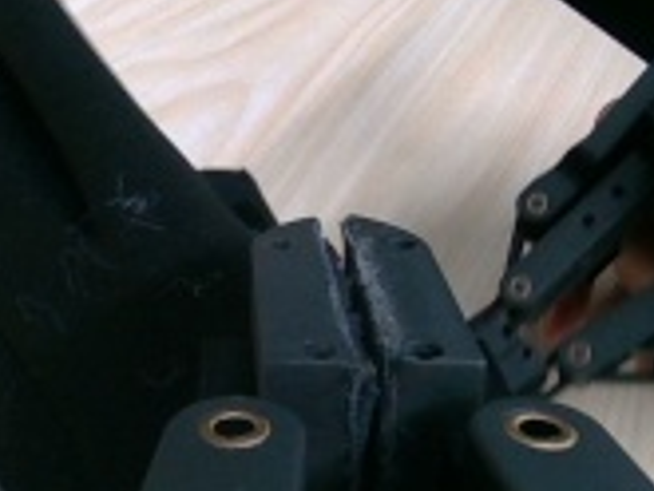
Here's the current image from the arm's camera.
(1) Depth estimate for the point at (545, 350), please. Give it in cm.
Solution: Around 22.1 cm.
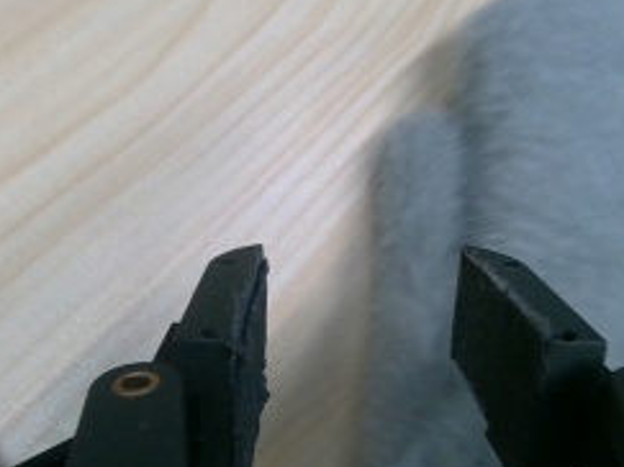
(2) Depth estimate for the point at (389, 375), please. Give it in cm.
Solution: Around 14.0 cm.
